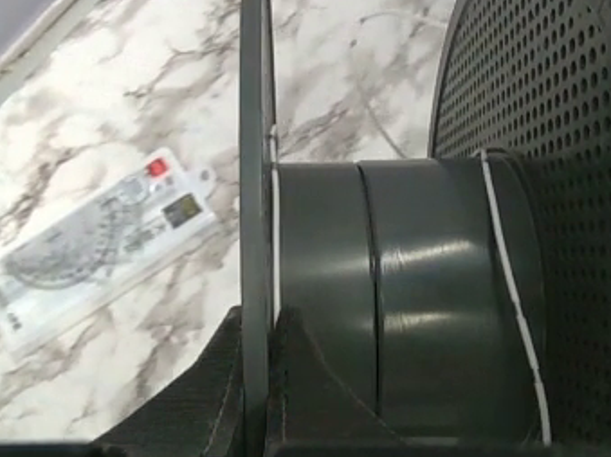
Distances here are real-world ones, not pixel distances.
spatial distance pixel (26, 380) to pixel (298, 139) - 27 centimeters
pixel (298, 139) observed depth - 55 centimeters
distance between pixel (501, 425) and pixel (345, 38) - 46 centimeters
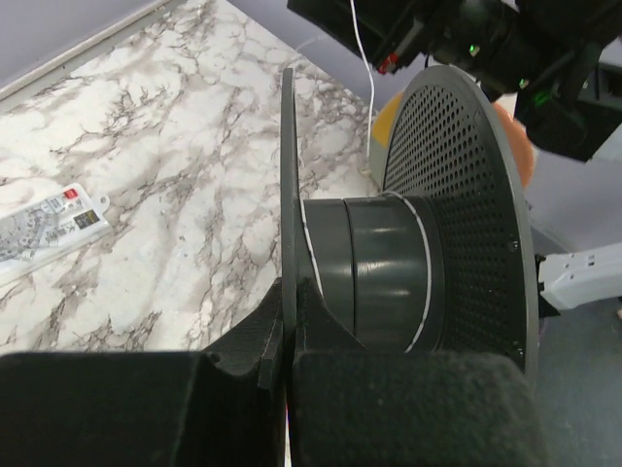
spatial distance pixel (471, 342) to pixel (160, 167) - 52 centimeters
pixel (177, 326) observed depth - 47 centimeters
distance between pixel (449, 451) and pixel (521, 325) - 10 centimeters
